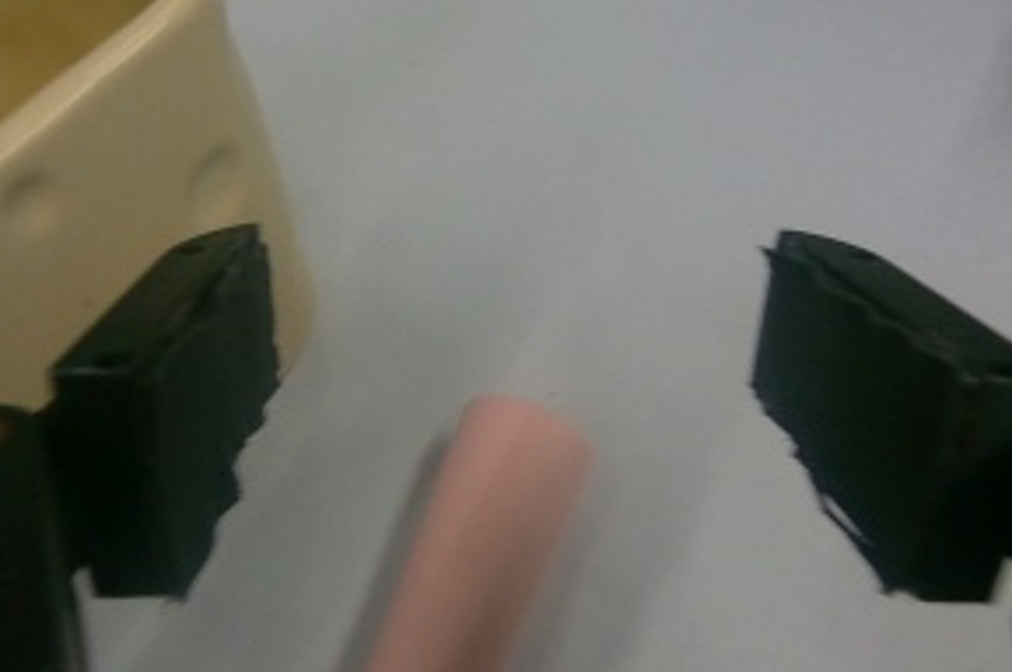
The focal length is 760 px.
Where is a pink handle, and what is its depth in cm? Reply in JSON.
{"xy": [513, 470], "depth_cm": 15.5}
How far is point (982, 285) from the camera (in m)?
0.207
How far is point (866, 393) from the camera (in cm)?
7.8
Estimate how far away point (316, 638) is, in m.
0.165
